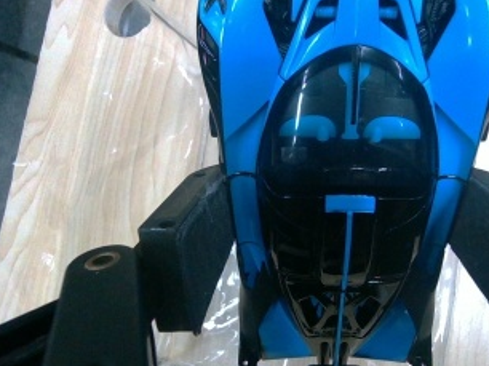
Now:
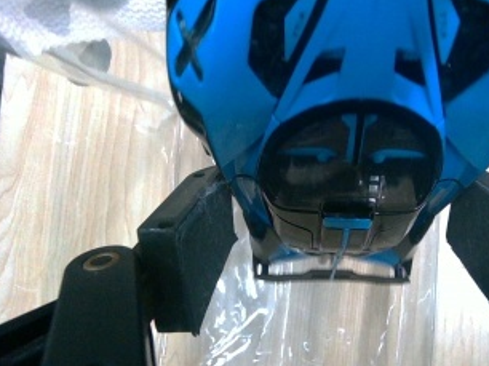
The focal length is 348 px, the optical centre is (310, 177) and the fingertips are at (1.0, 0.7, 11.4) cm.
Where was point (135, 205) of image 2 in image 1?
[162, 156]
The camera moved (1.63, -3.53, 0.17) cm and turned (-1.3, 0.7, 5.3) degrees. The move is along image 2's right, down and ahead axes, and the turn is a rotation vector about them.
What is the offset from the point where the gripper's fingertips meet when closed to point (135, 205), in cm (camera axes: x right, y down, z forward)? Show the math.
Match in image 1: (162, 156)
Lens distortion: small
Corrected for the turn = (162, 156) rotated by (1.3, -0.7, -5.3) degrees = (155, 162)
Shift in y = 162 - 205 = -43 px
Pixels from centre = 162 - 177 = -15 px
Depth = (focal length * move down - pixels from centre * move ahead) / shift = (348 * (-3.53) - (-15) * 0.17) / (-43) = (-1228.44 - (-2.55)) / (-43) = -1225.89 / (-43) = 28.5 cm
Right of the camera = (x - centre x) * depth / focal length = (135 - 310) * 28.5 / 348 = -14.3 cm
Down from the camera = (y - centre y) * depth / focal length = (205 - 177) * 28.5 / 348 = 2.3 cm
Offset = (right, down, depth) - fingertips = (-14.3, 2.3, 28.5) - (1.0, 0.7, 11.4) = (-15.3, 1.6, 17.1) cm
Would the fingertips close on that exact spot? no
